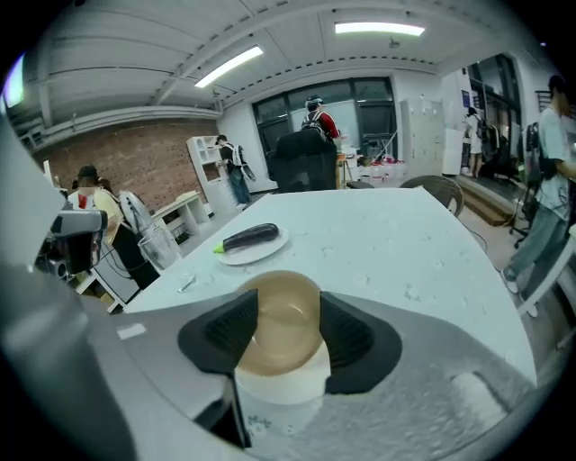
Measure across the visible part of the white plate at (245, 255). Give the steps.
Physical size ≈ 15.4 cm
Opposite edges: (223, 263), (288, 236)
Apparent size = √((288 - 223)² + (263 - 236)²) = 70 px
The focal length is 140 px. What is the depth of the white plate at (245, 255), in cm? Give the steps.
Depth = focal length × physical size / apparent size = 140 × 15.4 / 70 = 30.8 cm
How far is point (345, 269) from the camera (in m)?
0.210
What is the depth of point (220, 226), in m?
2.496
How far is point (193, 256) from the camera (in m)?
0.336
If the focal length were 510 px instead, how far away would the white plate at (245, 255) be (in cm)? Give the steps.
Depth = focal length × physical size / apparent size = 510 × 15.4 / 70 = 112.2 cm
